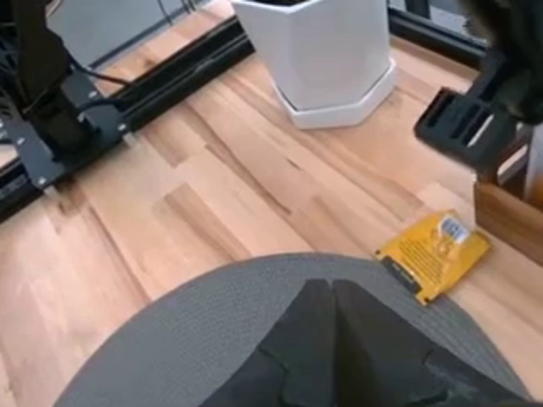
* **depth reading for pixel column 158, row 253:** 20 in
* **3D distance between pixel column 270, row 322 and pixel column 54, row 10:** 136 in
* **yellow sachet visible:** YES
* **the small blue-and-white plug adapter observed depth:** small blue-and-white plug adapter not found
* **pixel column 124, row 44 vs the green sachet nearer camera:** not in the image
